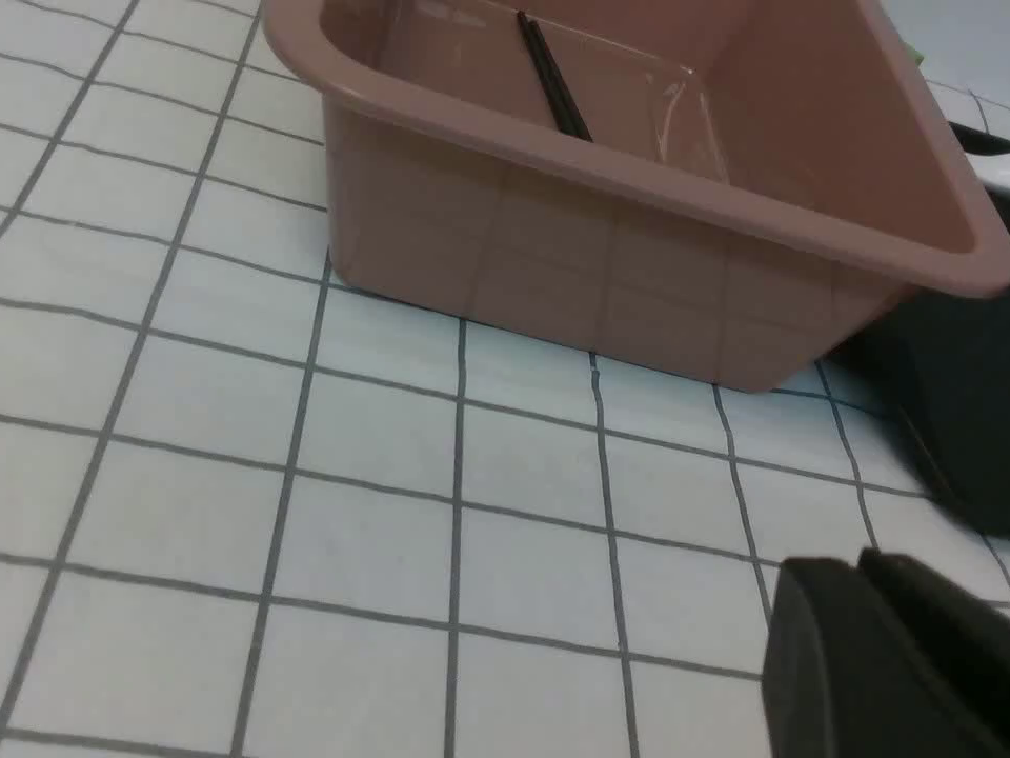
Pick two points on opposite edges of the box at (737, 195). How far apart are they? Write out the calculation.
Physical size: about 21.3 cm
Endpoints: (327, 195), (987, 195)
Apparent size = 987 - 327 = 660 px
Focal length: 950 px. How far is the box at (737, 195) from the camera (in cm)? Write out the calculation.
Distance = focal length * physical size / apparent size = 950 * 21.3 / 660 = 30.7 cm
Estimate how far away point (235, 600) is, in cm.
23.0
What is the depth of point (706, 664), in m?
0.262
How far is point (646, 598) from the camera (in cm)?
27.0
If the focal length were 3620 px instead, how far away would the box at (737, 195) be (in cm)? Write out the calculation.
Distance = focal length * physical size / apparent size = 3620 * 21.3 / 660 = 116.8 cm
